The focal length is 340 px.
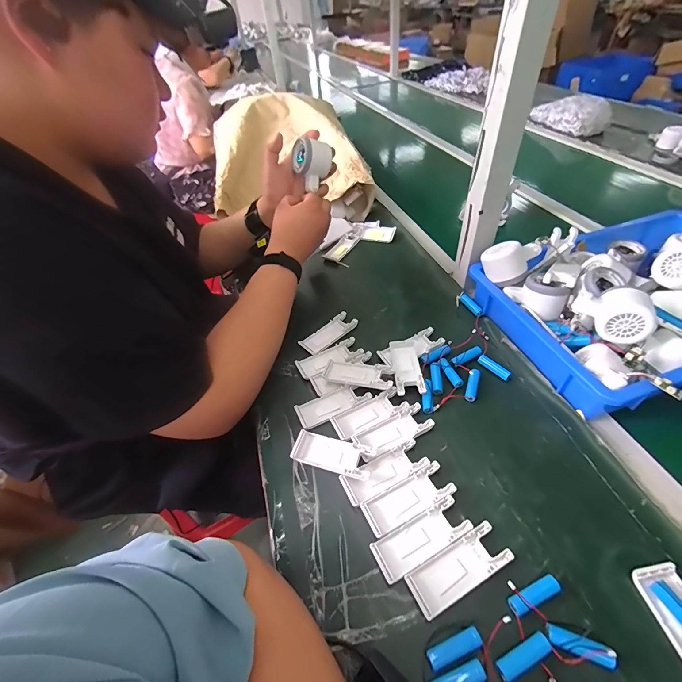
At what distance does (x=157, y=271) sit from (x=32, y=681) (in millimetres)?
466

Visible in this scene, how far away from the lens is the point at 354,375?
50.1 centimetres

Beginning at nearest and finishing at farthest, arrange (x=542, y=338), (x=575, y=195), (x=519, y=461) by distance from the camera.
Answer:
(x=519, y=461), (x=542, y=338), (x=575, y=195)

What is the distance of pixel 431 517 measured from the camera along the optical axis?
0.371 m

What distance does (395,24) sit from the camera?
1.717 metres

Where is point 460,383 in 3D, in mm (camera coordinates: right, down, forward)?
(169, 60, 478)

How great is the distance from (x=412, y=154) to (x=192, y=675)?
2621 mm

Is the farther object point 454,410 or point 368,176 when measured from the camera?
point 368,176

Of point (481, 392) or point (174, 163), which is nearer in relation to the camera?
point (481, 392)

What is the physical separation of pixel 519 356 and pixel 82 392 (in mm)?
583

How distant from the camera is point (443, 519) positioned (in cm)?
36.8

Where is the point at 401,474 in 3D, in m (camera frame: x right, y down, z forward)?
(0.074, 0.162, 0.407)

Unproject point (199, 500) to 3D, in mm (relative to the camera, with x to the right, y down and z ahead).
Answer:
(-247, 279, 586)

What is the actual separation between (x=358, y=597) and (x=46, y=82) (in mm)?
617

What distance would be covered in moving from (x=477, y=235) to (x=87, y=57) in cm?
53.1

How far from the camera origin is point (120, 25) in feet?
1.171

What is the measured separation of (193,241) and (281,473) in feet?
1.638

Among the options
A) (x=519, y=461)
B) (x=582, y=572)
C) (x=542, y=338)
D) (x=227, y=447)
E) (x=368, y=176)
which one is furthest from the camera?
(x=368, y=176)

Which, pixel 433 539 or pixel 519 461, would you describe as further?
pixel 519 461

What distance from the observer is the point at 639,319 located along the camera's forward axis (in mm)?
394

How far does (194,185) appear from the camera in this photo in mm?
1431

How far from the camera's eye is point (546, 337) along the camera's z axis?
456 mm

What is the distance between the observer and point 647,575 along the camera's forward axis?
31.4cm
